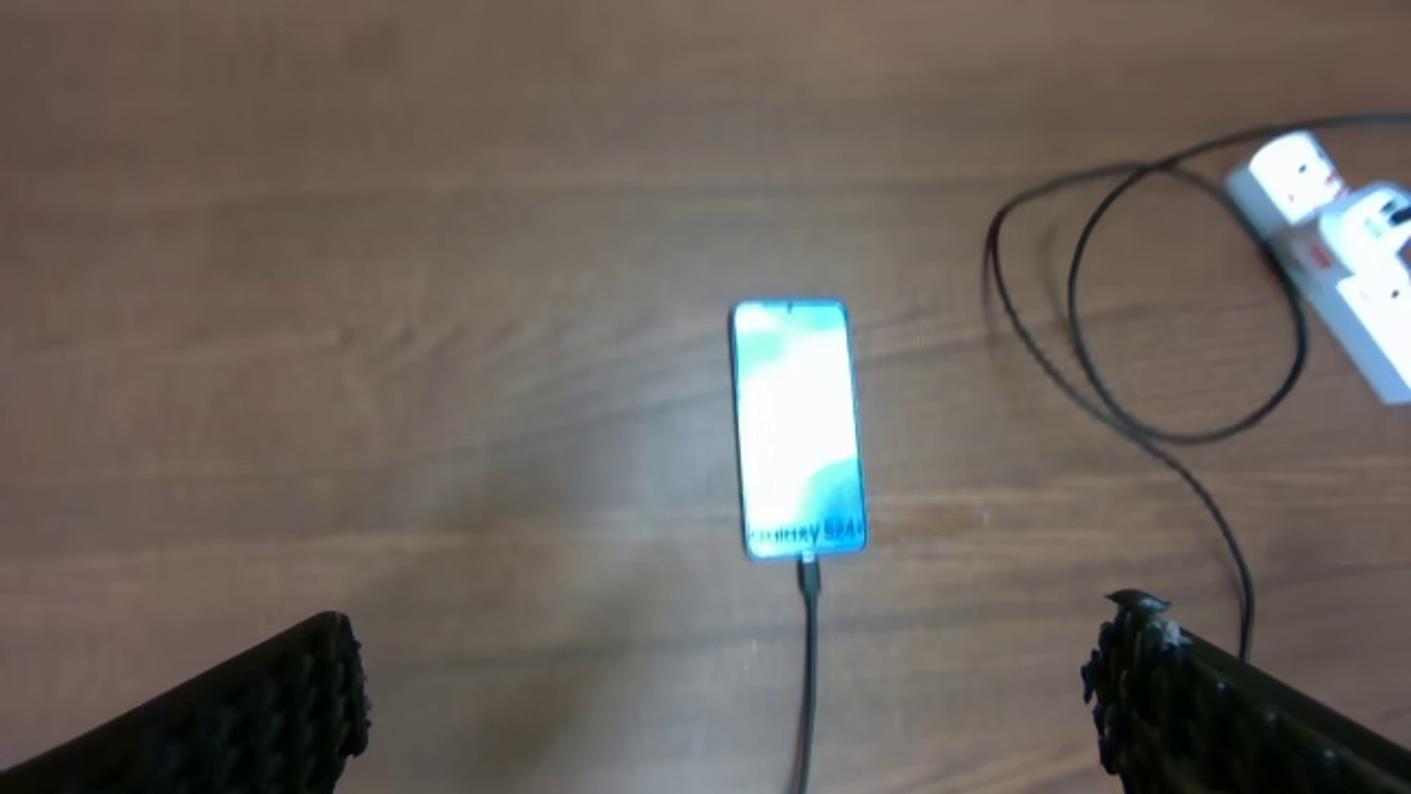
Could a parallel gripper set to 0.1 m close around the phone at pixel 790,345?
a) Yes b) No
a) Yes

